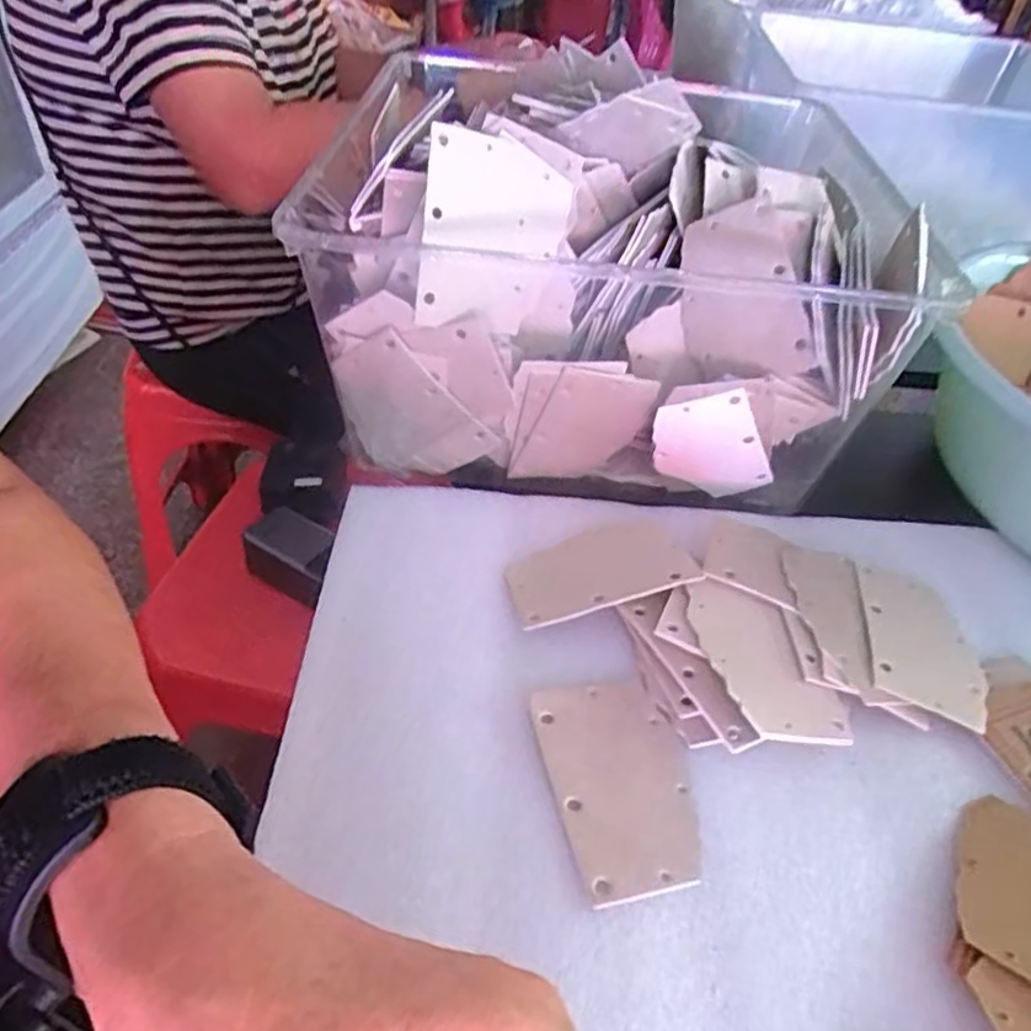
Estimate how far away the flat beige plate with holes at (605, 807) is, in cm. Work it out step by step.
Edge pixels: (589, 683), (650, 897)
Physical size ≈ 8.6 cm
Apparent size = √((650 - 589)² + (897 - 683)²) = 223 px
Focal length ≈ 770 px
Distance from the camera = focal length · physical size / apparent size = 770 · 8.6 / 223 = 29.7 cm
